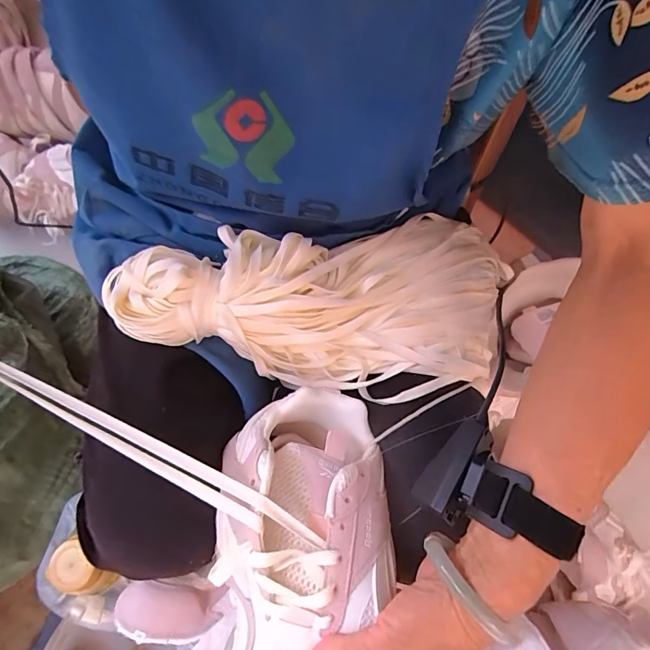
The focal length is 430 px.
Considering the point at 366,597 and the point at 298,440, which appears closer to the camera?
the point at 366,597

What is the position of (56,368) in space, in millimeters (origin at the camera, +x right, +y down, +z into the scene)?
(-401, 65, 642)

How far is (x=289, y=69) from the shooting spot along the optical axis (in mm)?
244

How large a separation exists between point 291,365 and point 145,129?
8.02 inches

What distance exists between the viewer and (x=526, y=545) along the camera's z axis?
0.738 ft

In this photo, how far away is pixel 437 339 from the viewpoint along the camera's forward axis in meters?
0.36

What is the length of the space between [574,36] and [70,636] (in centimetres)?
88.7

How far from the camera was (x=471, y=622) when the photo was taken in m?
0.22

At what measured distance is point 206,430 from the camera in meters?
0.34

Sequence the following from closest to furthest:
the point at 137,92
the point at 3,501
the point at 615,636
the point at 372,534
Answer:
the point at 137,92, the point at 372,534, the point at 615,636, the point at 3,501

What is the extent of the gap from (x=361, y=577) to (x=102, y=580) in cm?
24.8

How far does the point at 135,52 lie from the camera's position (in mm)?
234

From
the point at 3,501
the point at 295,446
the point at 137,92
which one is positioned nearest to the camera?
the point at 137,92

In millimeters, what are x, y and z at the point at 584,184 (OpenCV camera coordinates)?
(137, -74, 227)

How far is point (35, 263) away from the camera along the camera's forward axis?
84.2 centimetres

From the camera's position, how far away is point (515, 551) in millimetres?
227

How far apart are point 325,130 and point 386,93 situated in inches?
1.73

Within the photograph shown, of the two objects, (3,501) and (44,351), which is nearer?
(3,501)

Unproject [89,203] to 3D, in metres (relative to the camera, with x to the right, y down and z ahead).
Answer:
(-0.218, -0.113, 0.397)

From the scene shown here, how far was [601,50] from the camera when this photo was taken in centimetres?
18.8

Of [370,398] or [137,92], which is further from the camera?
[370,398]

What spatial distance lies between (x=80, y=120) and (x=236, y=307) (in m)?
0.75
